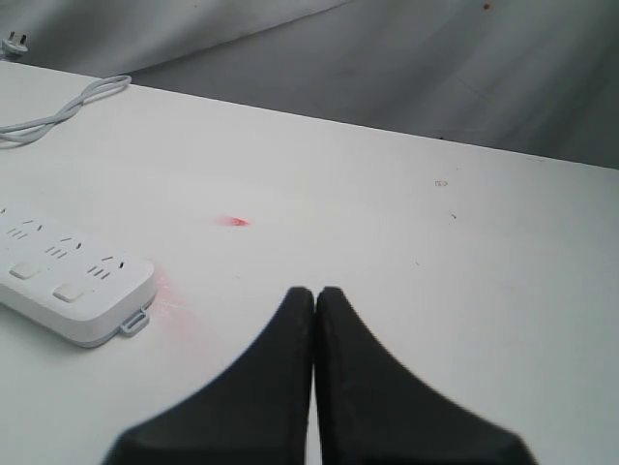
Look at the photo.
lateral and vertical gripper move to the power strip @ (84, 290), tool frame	left 14.9cm / down 8.7cm
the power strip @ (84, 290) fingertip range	25.2cm
